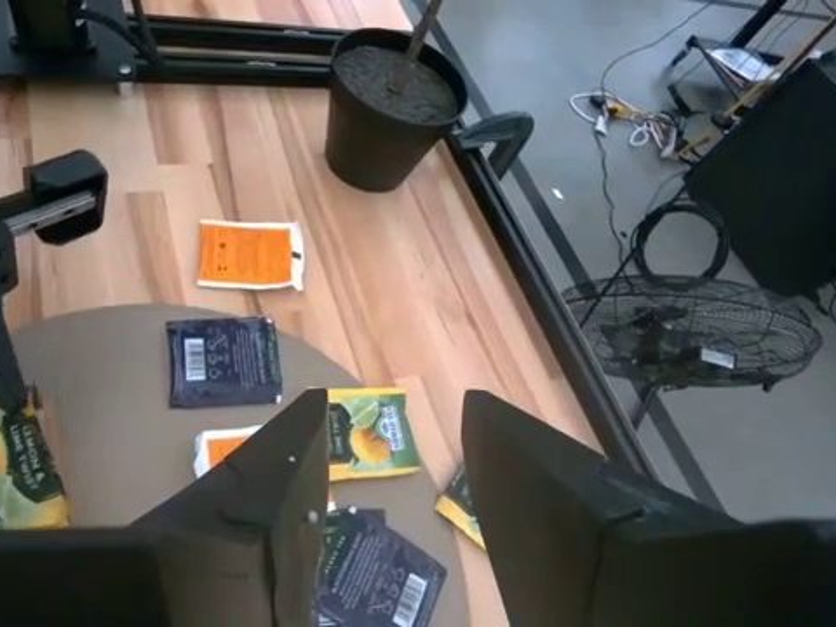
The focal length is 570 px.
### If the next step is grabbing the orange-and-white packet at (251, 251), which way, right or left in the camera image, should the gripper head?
Left.

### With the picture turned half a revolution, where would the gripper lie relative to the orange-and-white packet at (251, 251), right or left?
Left.

